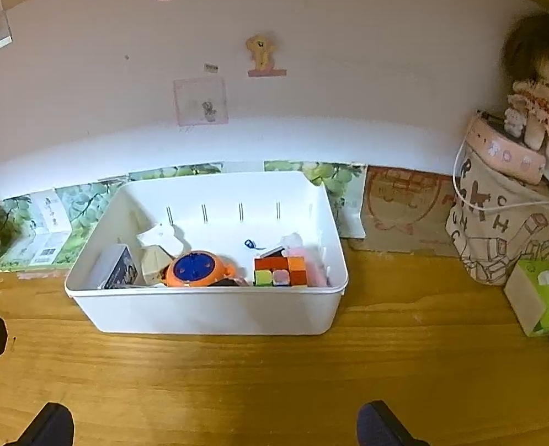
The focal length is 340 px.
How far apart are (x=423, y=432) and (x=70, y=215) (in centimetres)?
63.6

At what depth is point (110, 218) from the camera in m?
0.456

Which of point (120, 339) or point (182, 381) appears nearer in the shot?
point (182, 381)

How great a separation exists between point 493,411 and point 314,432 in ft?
0.714

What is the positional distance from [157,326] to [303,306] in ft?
0.549

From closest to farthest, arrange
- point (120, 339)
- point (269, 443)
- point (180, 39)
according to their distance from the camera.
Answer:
point (269, 443), point (120, 339), point (180, 39)

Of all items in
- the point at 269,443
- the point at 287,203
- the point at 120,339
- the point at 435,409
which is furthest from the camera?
the point at 287,203

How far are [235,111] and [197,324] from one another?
293 millimetres

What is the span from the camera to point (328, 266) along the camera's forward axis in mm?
422

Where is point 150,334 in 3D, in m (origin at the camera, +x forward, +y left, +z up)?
(0.372, 0.147, -0.131)

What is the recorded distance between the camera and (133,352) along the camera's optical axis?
35.1 cm

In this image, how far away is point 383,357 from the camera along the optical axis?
350 millimetres

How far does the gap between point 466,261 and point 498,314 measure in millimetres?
100

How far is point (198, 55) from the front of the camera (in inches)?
16.32

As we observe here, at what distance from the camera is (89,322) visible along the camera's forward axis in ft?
1.268

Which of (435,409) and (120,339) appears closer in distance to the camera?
(435,409)

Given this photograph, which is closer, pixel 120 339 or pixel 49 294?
pixel 120 339

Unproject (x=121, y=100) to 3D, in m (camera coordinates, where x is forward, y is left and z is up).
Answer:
(0.441, 0.209, 0.191)

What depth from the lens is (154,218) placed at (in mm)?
546

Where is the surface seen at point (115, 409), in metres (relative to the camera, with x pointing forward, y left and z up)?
(0.289, 0.165, -0.191)

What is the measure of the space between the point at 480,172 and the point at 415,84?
0.148 meters

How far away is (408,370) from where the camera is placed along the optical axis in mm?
335

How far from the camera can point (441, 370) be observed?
334mm
